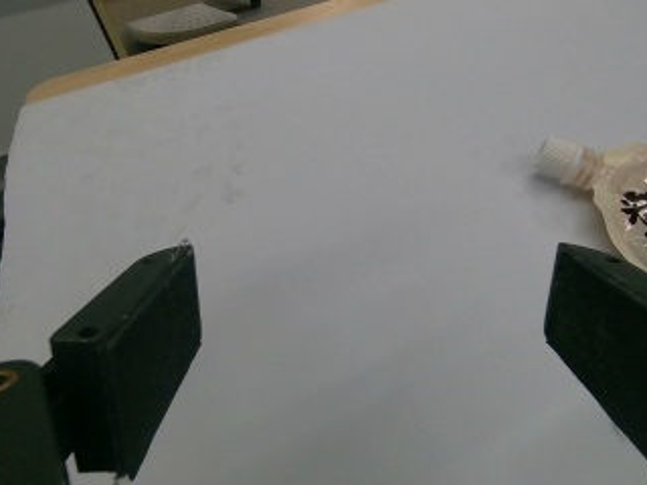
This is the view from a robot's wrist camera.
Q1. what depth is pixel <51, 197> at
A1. Approximately 9.9 inches.

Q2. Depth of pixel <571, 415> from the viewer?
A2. 5.8 inches, roughly.

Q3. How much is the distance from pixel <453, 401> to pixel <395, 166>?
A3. That's roughly 5.1 inches.

